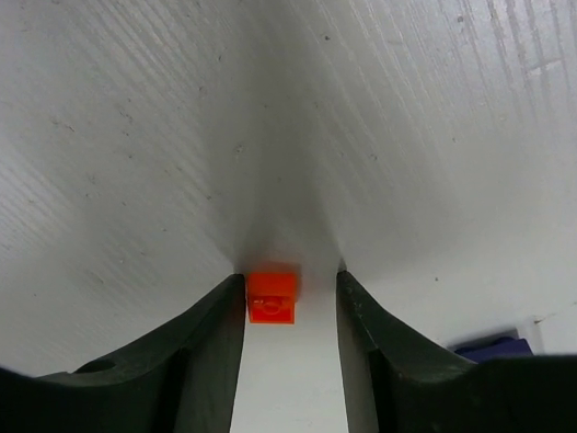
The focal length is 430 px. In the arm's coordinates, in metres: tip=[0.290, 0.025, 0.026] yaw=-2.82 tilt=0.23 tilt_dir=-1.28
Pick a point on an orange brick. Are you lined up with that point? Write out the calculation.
Orange brick: pixel (270, 295)
Going straight down, the gripper lands at: (290, 282)
Offset right in the image ≈ -0.006 m
Offset up in the image ≈ 0.001 m
Image right, in the arm's axes = (cos(yaw), sin(yaw)) = (cos(-2.82), sin(-2.82)) = (-0.949, -0.316)
Image up, in the arm's axes = (-sin(yaw), cos(yaw)) = (0.316, -0.949)
Move = offset right × image right + offset up × image up = -0.006 × (-0.949, -0.316) + 0.001 × (0.316, -0.949) = (0.006, 0.001) m
Goal = tip + move = (0.290, 0.025) + (0.006, 0.001) = (0.296, 0.026) m
Length of the move = √(0.006² + 0.001²) = 0.006 m
Lined up (within 0.02 m)? 0.006 < 0.02, so yes
